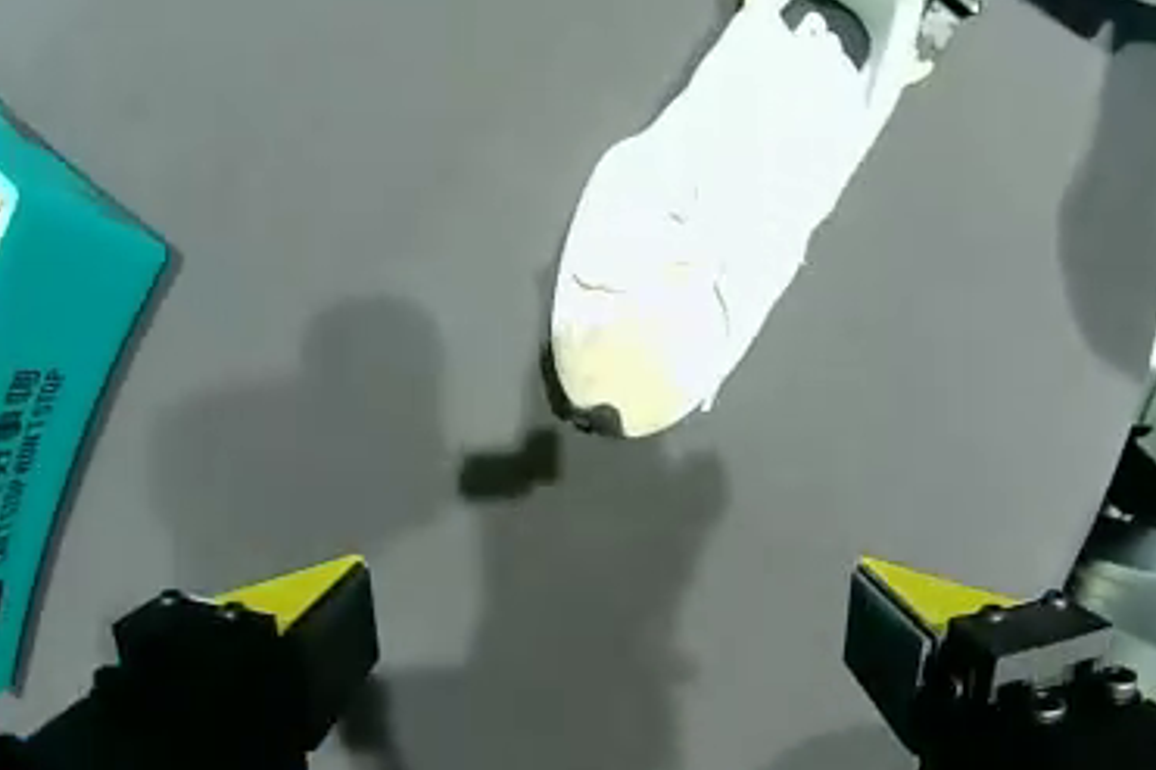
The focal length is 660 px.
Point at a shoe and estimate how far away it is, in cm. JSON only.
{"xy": [711, 197], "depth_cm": 27.9}
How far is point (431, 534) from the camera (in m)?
0.326
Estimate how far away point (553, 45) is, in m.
0.351
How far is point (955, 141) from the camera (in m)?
0.391
